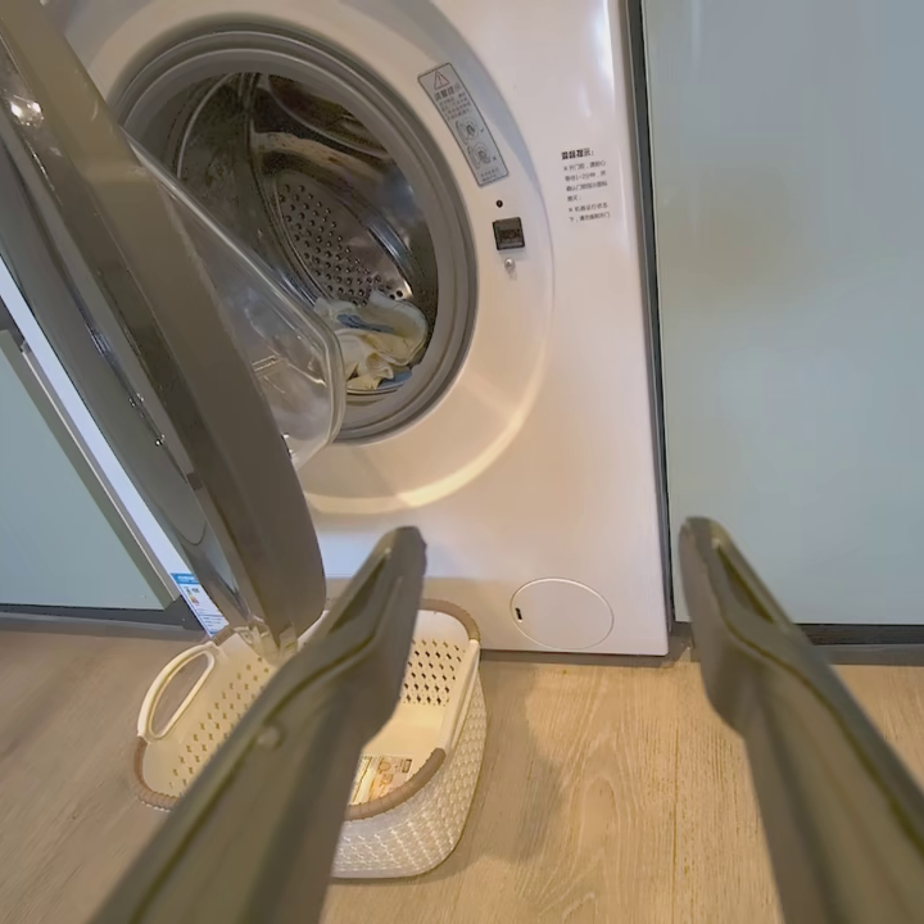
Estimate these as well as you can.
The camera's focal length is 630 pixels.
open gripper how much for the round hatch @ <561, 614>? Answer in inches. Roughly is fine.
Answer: 4 in
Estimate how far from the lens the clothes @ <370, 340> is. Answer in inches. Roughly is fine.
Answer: 23 in
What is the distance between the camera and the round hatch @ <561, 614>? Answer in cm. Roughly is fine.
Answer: 69 cm
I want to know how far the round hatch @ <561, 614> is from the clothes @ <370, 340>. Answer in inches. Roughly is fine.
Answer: 14 in
